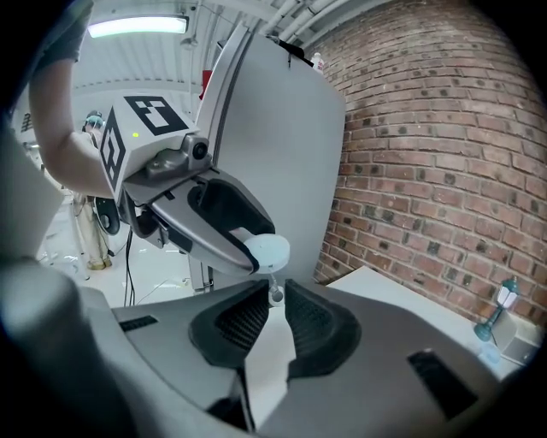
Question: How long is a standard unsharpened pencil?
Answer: A standard unsharpened pencil is about 19 centimetres long.

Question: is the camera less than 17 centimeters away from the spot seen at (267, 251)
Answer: Yes.

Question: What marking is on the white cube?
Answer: The white cube has black, square, code-like markers on its faces.

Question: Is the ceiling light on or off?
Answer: The ceiling light is on.

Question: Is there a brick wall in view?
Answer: Yes, there is a brick wall on the right.

